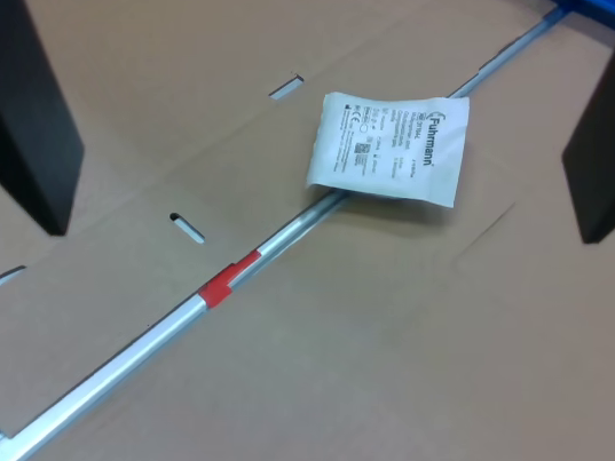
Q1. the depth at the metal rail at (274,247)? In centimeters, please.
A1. 39.1 cm or so.

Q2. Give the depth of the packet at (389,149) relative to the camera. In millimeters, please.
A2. 401 mm from the camera.

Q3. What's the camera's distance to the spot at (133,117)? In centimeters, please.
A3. About 44.7 cm from the camera.

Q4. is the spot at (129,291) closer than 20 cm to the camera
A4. no

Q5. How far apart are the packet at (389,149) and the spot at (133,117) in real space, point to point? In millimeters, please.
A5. 165 mm

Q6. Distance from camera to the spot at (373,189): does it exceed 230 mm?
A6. yes

